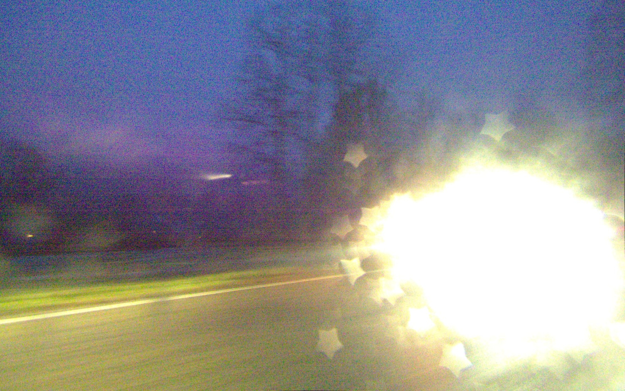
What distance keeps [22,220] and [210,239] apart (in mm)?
10625

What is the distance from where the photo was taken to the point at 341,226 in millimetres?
19316

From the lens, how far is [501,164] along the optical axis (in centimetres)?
6046

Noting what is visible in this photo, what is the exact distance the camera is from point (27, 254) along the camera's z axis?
12556mm

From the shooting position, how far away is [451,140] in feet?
167

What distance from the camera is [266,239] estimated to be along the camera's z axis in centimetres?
1604

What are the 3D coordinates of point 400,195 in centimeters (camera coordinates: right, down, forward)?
(1190, -38, 4462)

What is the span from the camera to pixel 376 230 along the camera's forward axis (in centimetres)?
1748

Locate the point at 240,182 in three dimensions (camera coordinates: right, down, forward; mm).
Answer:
(-4463, -859, 19075)

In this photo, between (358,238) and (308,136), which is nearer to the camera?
(358,238)

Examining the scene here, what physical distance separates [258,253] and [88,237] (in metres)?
9.66

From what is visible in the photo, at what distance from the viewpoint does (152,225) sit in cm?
1641

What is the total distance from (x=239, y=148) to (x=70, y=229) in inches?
325

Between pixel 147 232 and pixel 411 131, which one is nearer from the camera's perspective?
pixel 147 232

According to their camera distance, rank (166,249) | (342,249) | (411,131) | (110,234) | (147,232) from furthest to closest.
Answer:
(411,131) → (147,232) → (110,234) → (166,249) → (342,249)

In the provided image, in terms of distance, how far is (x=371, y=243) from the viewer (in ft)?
42.0

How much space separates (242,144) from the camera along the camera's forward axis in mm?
17654

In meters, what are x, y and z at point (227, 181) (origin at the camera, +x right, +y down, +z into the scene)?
(-4.50, -0.80, 16.53)

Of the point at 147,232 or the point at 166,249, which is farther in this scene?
the point at 147,232

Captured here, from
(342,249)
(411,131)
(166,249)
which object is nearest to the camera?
(342,249)

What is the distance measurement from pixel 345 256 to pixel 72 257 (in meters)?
9.46

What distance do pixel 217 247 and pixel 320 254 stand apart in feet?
15.5

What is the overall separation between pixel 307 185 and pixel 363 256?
8.90 m
